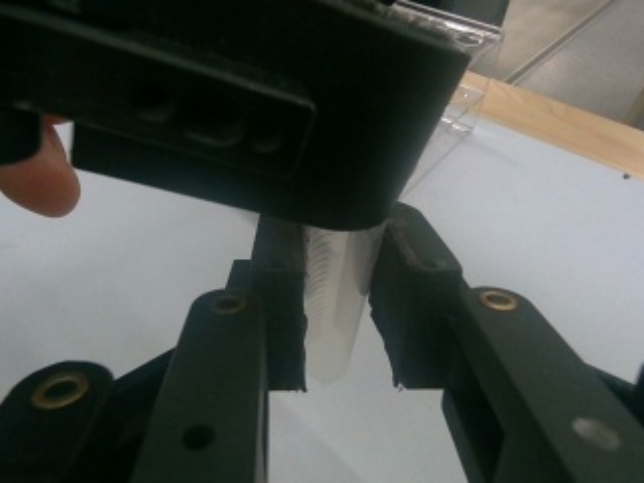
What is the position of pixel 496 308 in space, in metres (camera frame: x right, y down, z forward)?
(0.029, 0.011, 0.074)

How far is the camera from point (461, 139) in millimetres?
315

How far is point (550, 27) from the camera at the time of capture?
2.096 m

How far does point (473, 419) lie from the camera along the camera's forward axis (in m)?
0.073

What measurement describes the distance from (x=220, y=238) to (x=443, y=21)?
0.197 metres

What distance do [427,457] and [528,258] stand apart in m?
0.126

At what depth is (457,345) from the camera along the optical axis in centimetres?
7.9

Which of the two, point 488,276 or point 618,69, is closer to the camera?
point 488,276

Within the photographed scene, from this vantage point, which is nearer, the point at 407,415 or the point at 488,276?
the point at 407,415

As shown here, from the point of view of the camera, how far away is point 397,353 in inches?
3.42

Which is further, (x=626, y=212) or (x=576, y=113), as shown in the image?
(x=576, y=113)

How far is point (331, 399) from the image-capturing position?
19.0 cm

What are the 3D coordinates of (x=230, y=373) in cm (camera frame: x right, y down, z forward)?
(-1.2, 1.7, 5.7)

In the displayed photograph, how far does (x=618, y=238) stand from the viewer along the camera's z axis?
0.840 ft

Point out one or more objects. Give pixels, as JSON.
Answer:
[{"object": "tube", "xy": [337, 292]}]

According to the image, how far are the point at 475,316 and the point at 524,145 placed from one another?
0.279 metres

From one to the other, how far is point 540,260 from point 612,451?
217 mm

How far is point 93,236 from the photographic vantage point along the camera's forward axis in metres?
0.249
